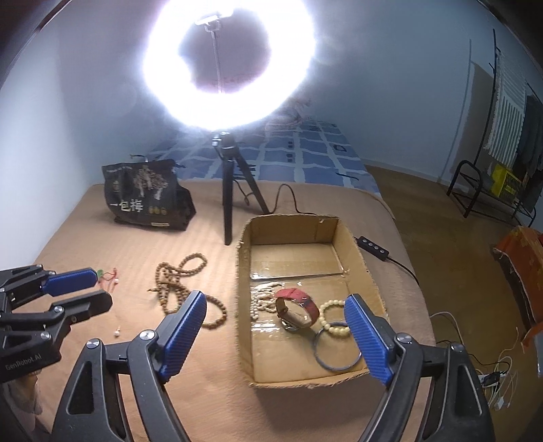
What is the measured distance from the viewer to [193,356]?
0.759ft

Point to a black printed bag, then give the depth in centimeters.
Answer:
(146, 197), 38.4 centimeters

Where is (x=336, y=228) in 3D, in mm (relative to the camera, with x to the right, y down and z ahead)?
(114, -14, 367)

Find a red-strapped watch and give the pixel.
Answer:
(299,306)

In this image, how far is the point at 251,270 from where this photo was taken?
33.3 centimetres

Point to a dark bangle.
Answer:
(338, 354)

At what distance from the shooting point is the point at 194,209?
45.0 centimetres

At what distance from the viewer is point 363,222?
452 mm

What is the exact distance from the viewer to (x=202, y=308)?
0.11m

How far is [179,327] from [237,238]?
327mm

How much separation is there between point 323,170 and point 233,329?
57.4 cm

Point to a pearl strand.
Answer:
[261,299]

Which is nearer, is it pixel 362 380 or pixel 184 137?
pixel 362 380

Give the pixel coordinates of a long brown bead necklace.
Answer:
(176,285)

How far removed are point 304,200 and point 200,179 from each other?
1.057ft

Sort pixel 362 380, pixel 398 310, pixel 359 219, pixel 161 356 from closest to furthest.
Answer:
pixel 161 356, pixel 362 380, pixel 398 310, pixel 359 219

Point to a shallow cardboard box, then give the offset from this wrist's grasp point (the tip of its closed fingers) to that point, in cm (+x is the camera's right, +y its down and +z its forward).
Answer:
(353, 248), offset (12.4, -1.8, 18.1)

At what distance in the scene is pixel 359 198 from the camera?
1.731ft

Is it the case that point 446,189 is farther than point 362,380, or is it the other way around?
point 446,189

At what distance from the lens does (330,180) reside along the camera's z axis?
0.61 metres

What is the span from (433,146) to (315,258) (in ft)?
6.07

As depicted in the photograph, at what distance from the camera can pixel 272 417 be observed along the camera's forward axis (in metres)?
0.18

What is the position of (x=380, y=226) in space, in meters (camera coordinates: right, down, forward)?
(0.252, -0.024, 0.446)
